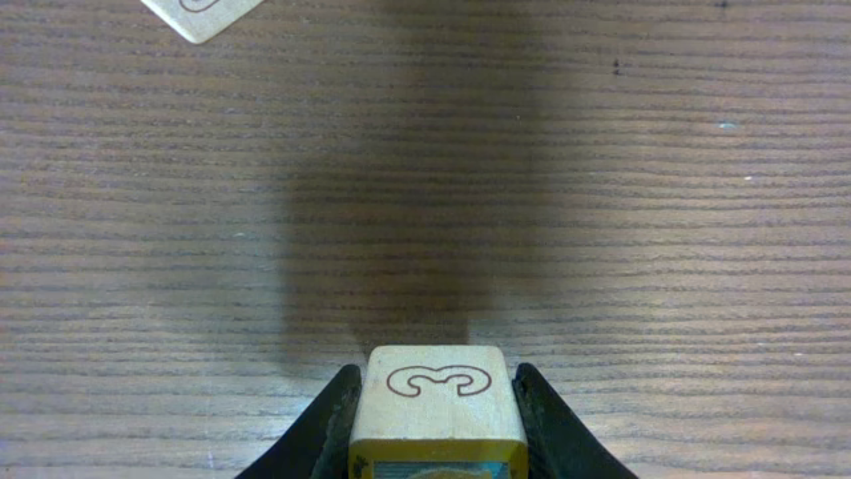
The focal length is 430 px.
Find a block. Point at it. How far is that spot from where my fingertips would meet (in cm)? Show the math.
Where the fingertips would meet: pixel (423, 393), depth ~ 9.5 cm
Block: pixel (439, 423), depth ~ 7.8 cm
Ahead = object depth - fingertip depth = 7.8 - 9.5 = -1.7 cm
Right of the fingertips ~ 0.3 cm
Down from the fingertips ~ -0.1 cm
Straight-line distance = sqrt(ahead**2 + right**2 + down**2) = sqrt((-1.7)**2 + 0.3**2 + (-0.1)**2) = 1.7 cm
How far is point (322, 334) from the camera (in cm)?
12.2
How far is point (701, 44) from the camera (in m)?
0.127
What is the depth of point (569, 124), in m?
0.125
